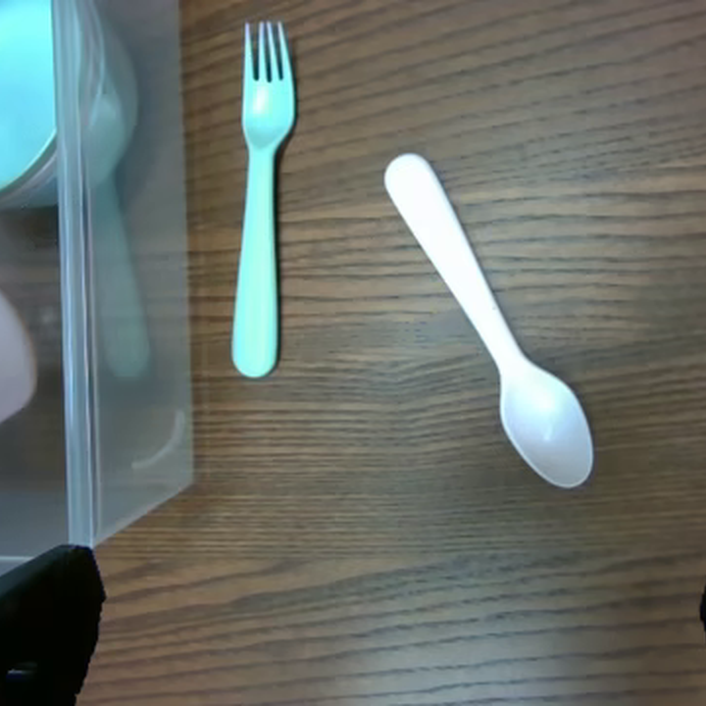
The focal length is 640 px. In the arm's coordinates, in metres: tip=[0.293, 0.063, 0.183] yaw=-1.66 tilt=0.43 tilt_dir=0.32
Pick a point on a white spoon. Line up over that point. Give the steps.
White spoon: pixel (540, 408)
Where the gripper would land: (469, 412)
Gap right in the picture ~ 0.030 m
Gap up in the picture ~ 0.004 m
Picture right, in the arm's axes = (cos(yaw), sin(yaw)) = (cos(-1.66), sin(-1.66)) = (-0.089, -0.996)
Picture up, in the arm's axes = (-sin(yaw), cos(yaw)) = (0.996, -0.089)
Move = gap right * picture right + gap up * picture up = 0.030 * (-0.089, -0.996) + 0.004 * (0.996, -0.089) = (0.001, -0.030) m
New position = tip + move = (0.293, 0.063) + (0.001, -0.030) = (0.294, 0.033) m
Length of the move = sqrt(0.001**2 + (-0.030)**2) = 0.030 m
Lined up before the move (within 0.02 m)? 0.030 >= 0.02, so no
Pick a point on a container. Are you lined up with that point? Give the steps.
Container: pixel (81, 461)
Where the gripper would land: (469, 412)
Gap right in the picture ~ -0.126 m
Gap up in the picture ~ -0.009 m
Picture right, in the arm's axes = (cos(yaw), sin(yaw)) = (cos(-1.66), sin(-1.66)) = (-0.089, -0.996)
Picture up, in the arm's axes = (-sin(yaw), cos(yaw)) = (0.996, -0.089)
Move = gap right * picture right + gap up * picture up = -0.126 * (-0.089, -0.996) + (-0.009) * (0.996, -0.089) = (0.002, 0.126) m
New position = tip + move = (0.293, 0.063) + (0.002, 0.126) = (0.295, 0.189) m
Length of the move = sqrt(0.002**2 + 0.126**2) = 0.126 m
Lined up (within 0.02 m)? 0.126 >= 0.02, so no
